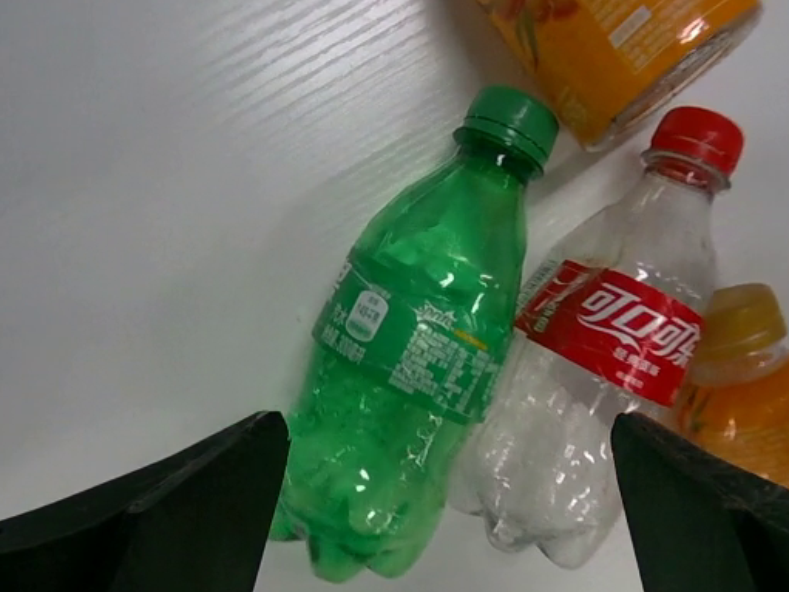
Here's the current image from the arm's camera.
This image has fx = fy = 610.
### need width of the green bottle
2.2 in

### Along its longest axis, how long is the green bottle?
6.3 in

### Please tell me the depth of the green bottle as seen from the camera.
6.7 in

